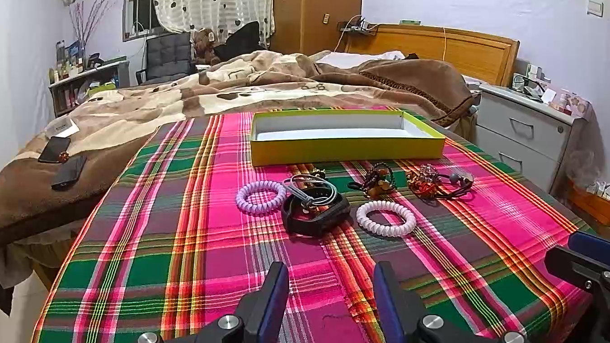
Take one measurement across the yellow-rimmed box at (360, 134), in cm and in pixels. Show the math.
Real size: about 30.1 cm
Edges: (250, 139), (438, 131)
Apparent size = sqrt((438 - 250)^2 + (139 - 131)^2) = 188 px
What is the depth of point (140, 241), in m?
0.204
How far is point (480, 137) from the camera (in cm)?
98.0
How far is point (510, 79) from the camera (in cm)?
109.5
